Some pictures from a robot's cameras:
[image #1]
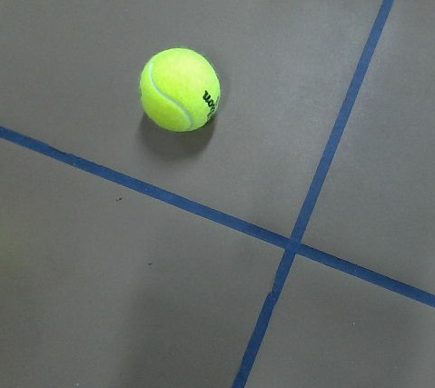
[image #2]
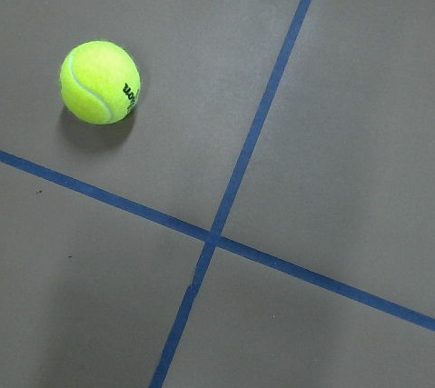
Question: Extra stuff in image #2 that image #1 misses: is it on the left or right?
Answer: Right

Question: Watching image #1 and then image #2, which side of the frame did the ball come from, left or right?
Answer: Right

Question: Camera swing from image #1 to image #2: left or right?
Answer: Right

